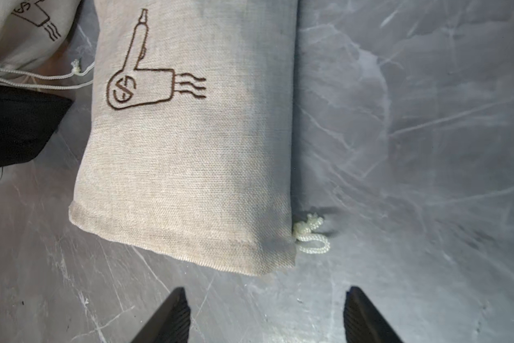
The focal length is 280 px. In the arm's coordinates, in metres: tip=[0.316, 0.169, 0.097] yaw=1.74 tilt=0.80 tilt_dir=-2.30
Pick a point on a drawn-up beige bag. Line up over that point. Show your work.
Drawn-up beige bag: at (182, 187)
Spot straight below the gripper: (344, 251)
Offset right in the picture ≈ -0.075 m
Offset up in the picture ≈ 0.035 m
Picture right, in the arm's axes = (cos(yaw), sin(yaw)) = (cos(1.74), sin(1.74)) = (-0.168, 0.986)
Picture up, in the arm's axes = (-sin(yaw), cos(yaw)) = (-0.986, -0.168)
Move = offset right · picture right + offset up · picture up = -0.075 · (-0.168, 0.986) + 0.035 · (-0.986, -0.168) = (-0.022, -0.080) m
New position = tip + move = (0.316, 0.169) + (-0.022, -0.080) = (0.294, 0.089) m
Distance to move = √((-0.022)² + (-0.080)²) = 0.083 m
Lined up to begin with (within 0.02 m)? 0.083 ≥ 0.02, so no
